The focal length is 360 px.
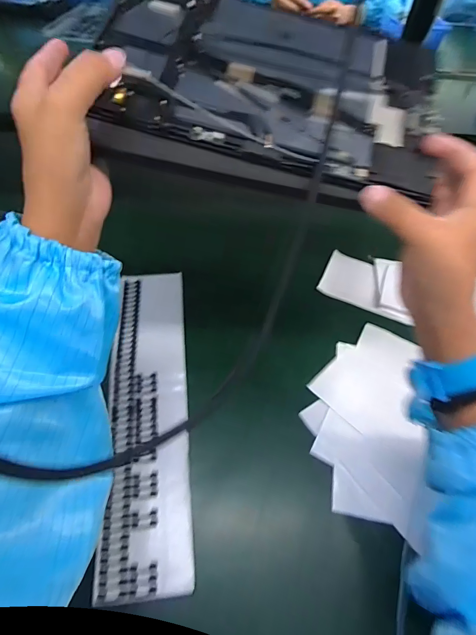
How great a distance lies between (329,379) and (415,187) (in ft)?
0.63

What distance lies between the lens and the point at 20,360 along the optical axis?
198 millimetres

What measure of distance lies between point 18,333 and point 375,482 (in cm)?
28.9

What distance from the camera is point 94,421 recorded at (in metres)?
0.23

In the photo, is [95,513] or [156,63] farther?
[156,63]

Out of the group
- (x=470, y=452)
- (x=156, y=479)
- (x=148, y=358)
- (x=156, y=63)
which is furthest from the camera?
(x=148, y=358)

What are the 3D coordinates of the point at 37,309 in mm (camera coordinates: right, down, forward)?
(-105, -4, 190)

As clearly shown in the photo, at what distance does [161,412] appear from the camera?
0.33 m

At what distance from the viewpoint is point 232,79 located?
25.1 cm

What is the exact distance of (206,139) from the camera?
22.9 centimetres

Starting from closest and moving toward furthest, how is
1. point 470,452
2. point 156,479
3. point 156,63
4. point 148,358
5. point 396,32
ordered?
point 470,452, point 156,63, point 156,479, point 148,358, point 396,32

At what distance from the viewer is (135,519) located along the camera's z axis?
0.931ft

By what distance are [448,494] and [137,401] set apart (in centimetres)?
25.3

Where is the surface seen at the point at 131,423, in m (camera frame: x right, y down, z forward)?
(-0.095, 0.095, 0.326)

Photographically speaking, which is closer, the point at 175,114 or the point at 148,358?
the point at 175,114

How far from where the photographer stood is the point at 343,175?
23.2 cm

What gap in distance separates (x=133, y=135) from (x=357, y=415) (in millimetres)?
292

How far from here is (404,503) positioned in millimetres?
293

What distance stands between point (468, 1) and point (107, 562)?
1533mm

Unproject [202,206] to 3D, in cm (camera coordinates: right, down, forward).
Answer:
(-4.5, -13.8, 45.5)

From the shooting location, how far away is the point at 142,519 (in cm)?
28.3

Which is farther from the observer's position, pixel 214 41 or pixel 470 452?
pixel 214 41

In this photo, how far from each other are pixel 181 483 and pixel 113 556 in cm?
6.8
